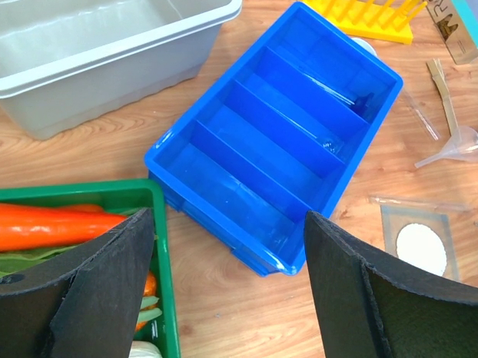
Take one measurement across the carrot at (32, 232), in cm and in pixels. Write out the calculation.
Physical size ~ 3.7 cm
Edge pixels: (32, 207), (32, 247)
Apparent size = 247 - 207 = 40 px
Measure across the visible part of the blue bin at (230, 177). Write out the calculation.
Physical size ~ 19.5 cm
Edge pixels: (214, 85), (345, 187)
Apparent size = sqrt((345 - 214)**2 + (187 - 85)**2) = 166 px
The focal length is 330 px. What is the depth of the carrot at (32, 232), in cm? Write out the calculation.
Distance = focal length * physical size / apparent size = 330 * 3.7 / 40 = 30.5 cm
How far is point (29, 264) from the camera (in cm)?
29.3
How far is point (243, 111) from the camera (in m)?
0.466
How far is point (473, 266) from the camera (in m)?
0.499
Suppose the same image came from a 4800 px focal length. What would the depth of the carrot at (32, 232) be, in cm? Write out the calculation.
Distance = focal length * physical size / apparent size = 4800 * 3.7 / 40 = 444.0 cm
